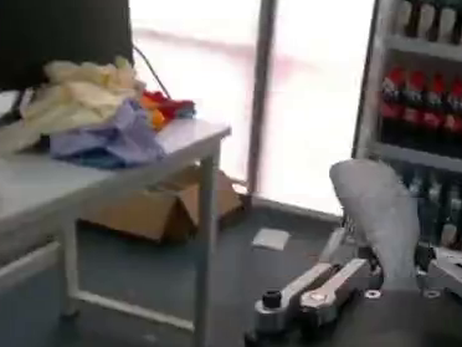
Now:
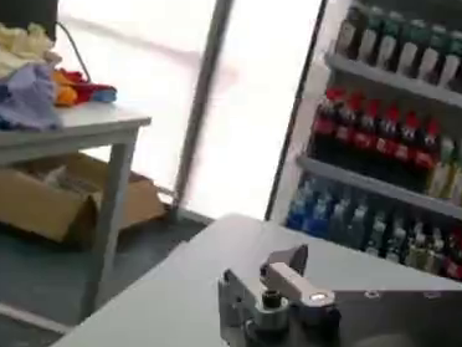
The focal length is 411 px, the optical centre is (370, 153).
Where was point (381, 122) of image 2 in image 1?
[448, 99]
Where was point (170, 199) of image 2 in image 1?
[244, 189]
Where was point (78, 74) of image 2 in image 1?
[159, 93]
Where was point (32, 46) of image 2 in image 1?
[123, 80]
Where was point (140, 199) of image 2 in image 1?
[220, 194]
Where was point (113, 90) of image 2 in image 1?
[192, 104]
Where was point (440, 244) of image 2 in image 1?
out of view
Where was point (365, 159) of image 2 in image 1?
[434, 138]
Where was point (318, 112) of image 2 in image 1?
[382, 97]
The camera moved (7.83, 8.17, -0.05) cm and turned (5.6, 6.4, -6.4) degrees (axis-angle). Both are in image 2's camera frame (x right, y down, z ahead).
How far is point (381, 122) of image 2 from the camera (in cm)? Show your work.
In image 1: (448, 99)
Lens distortion: small
Corrected for the turn = (448, 99) rotated by (-5.6, -6.4, 6.4) degrees = (404, 146)
Parallax in y = 146 - 122 = 24 px
Pixels from centre = 146 - 153 = -7 px
Depth = (focal length * move down - pixels from centre * move ahead) / parallax = (411 * 8.17 - (-7) * (-0.05)) / 24 = (3357.87 - 0.35) / 24 = 3357.52 / 24 = 139.9 cm
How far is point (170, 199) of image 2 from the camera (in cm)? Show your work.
In image 1: (244, 189)
Lens distortion: small
Corrected for the turn = (244, 189) rotated by (-5.6, -6.4, 6.4) degrees = (184, 215)
Parallax in y = 215 - 199 = 16 px
Pixels from centre = 215 - 153 = 62 px
Depth = (focal length * move down - pixels from centre * move ahead) / parallax = (411 * 8.17 - 62 * (-0.05)) / 16 = (3357.87 - (-3.1)) / 16 = 3360.97 / 16 = 210.1 cm
